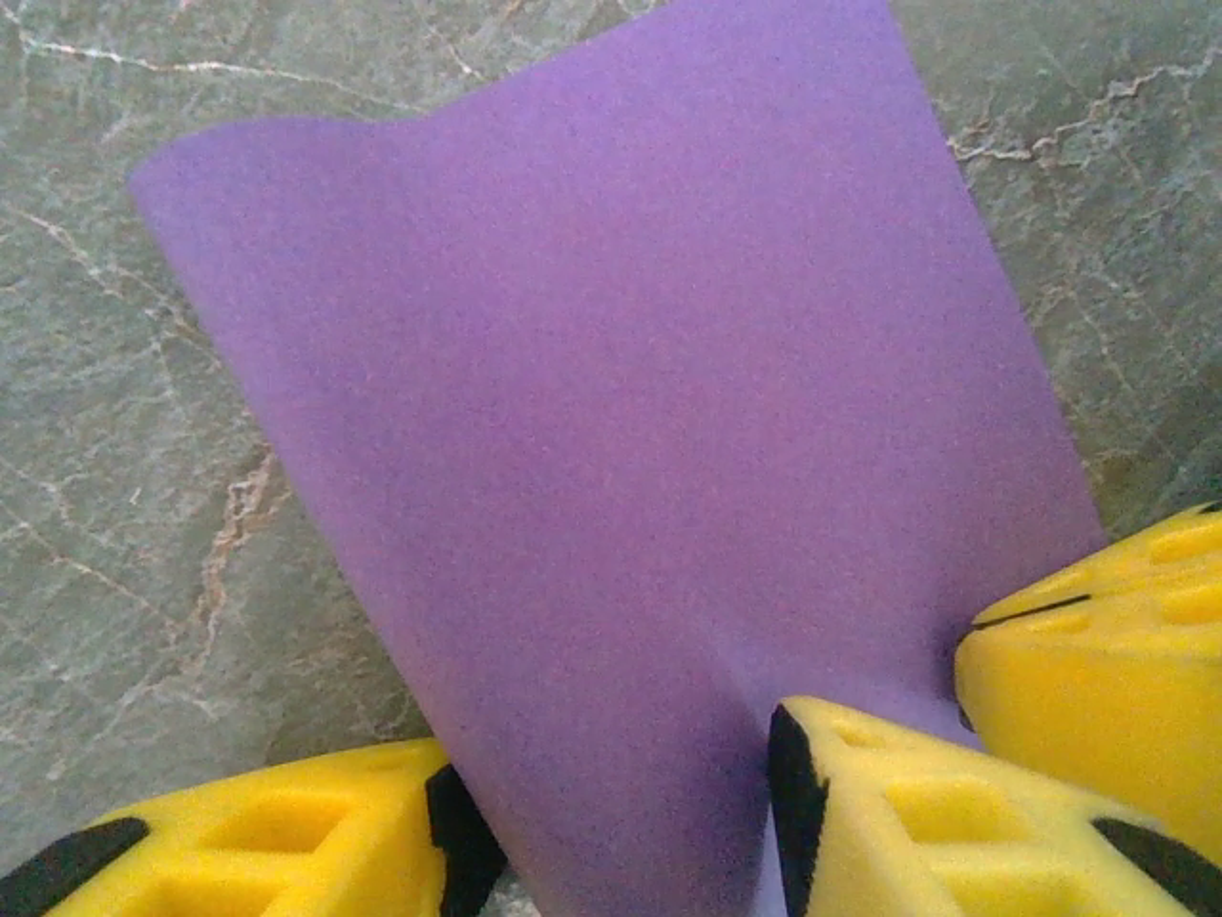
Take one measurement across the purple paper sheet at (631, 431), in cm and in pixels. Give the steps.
Physical size ≈ 8.8 cm
Opposite edges: (354, 586), (985, 235)
Size in the image = √((985 − 354)² + (586 − 235)²) = 722 px
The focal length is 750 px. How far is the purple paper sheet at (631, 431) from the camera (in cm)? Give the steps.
Depth = focal length × physical size / size in the image = 750 × 8.8 / 722 = 9.1 cm
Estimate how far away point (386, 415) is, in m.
0.080
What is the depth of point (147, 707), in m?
0.084
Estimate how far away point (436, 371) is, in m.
0.082
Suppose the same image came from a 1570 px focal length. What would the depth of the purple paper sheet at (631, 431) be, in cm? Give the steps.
Depth = focal length × physical size / size in the image = 1570 × 8.8 / 722 = 19.1 cm
